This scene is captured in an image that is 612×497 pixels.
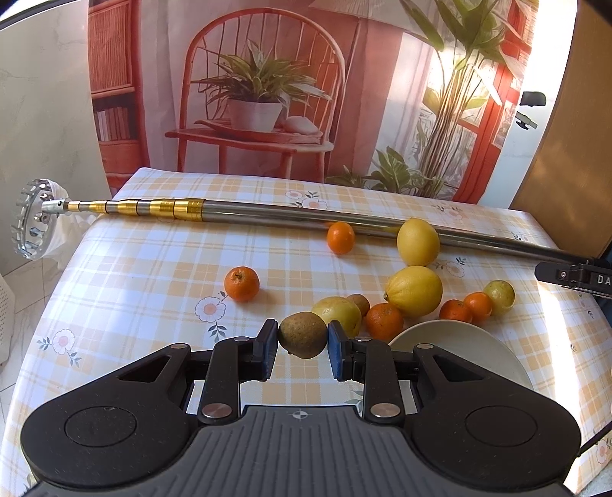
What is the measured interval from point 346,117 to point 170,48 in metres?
0.495

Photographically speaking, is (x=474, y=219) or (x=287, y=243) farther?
(x=474, y=219)

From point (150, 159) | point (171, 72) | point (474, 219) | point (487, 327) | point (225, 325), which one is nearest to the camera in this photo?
point (225, 325)

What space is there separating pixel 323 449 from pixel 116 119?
2.998ft

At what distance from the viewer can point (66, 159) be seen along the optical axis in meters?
0.774

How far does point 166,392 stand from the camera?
64 millimetres

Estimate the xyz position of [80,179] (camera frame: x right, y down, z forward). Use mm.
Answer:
(-873, -317, 858)

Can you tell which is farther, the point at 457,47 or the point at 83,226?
the point at 457,47

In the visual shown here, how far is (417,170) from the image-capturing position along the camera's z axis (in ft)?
2.427

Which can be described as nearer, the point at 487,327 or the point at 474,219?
the point at 487,327

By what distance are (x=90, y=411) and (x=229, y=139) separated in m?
0.768

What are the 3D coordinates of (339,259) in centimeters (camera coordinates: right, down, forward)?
(4.7, 0.1, 34.7)

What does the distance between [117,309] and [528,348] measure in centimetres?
49.1

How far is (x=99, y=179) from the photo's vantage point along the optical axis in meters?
0.904

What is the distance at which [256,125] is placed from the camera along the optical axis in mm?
684

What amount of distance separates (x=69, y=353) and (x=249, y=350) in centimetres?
23.8

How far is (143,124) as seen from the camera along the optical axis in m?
0.655

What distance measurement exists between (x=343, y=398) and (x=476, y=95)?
77.3 cm

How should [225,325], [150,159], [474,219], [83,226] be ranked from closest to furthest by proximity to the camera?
1. [225,325]
2. [83,226]
3. [474,219]
4. [150,159]

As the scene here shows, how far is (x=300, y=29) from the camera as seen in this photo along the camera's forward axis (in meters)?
0.501

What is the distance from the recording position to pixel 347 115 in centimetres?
65.9

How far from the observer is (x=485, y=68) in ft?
1.641

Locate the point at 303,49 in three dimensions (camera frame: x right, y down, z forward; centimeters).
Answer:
(0.6, -48.8, 53.9)
